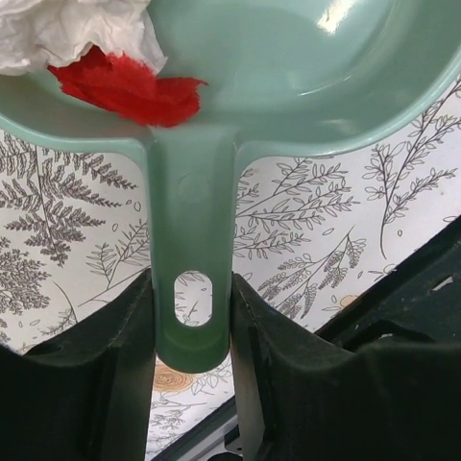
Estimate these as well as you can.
> If a tool sweeps the handle leftward in the camera image, does the handle get closer to the dustpan?
no
> If the dustpan is struck on the side facing away from the handle, which way does it get knocked from the camera's view, left or right?
left
